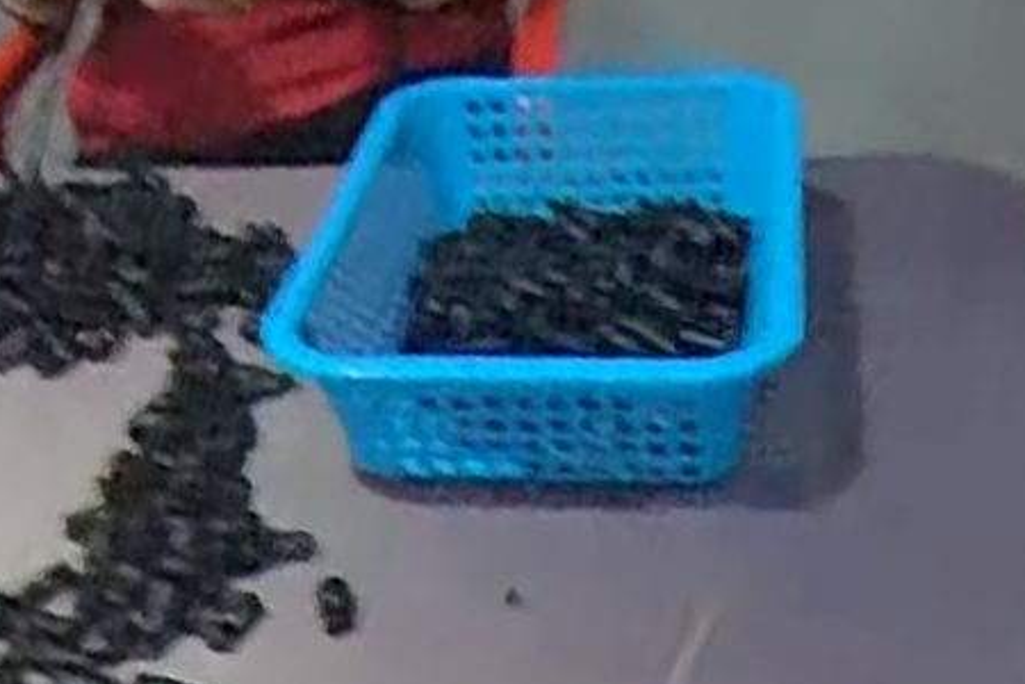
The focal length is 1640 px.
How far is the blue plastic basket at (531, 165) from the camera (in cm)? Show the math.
Edge pixels: (261, 317), (808, 317)
Actual size ≈ 26.2 cm
Size in the image = 808 − 261 = 547 px
Distance from the camera = focal length × actual size ÷ size in the image = 1640 × 26.2 ÷ 547 = 78.6 cm
